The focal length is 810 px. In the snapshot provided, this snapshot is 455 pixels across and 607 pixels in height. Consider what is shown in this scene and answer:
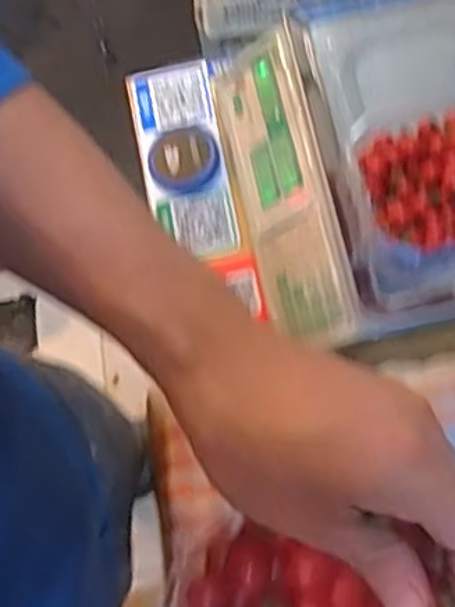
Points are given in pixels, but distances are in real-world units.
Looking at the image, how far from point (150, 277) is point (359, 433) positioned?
101 millimetres

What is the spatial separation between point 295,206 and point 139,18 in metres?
0.976

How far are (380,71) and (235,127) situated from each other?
0.631 ft

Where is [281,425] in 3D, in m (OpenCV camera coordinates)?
(0.020, 0.043, 0.292)

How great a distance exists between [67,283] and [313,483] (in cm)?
12.3

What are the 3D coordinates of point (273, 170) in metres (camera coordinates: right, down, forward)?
(0.048, -0.137, 0.826)

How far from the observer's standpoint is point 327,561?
1.213 ft

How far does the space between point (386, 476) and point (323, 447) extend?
2.4 cm

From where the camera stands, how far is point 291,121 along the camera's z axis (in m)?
0.806

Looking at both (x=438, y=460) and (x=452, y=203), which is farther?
(x=452, y=203)

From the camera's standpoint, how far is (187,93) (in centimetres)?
94.4

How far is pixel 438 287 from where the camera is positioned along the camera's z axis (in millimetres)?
716

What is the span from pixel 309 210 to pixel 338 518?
0.539 metres

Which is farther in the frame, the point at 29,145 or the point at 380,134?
the point at 380,134

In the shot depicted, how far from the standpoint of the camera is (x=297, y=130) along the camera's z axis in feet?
2.645

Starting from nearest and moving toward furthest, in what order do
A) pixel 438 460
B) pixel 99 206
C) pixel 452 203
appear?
pixel 438 460 → pixel 99 206 → pixel 452 203

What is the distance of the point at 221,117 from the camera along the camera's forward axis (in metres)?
0.932

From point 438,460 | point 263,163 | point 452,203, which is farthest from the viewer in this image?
point 263,163

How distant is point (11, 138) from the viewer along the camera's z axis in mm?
334

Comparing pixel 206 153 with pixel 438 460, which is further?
pixel 206 153

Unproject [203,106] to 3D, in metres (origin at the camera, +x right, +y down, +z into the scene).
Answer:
(-0.028, -0.232, 0.938)

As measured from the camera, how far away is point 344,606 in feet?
1.224

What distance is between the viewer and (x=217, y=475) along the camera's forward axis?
30.7 centimetres
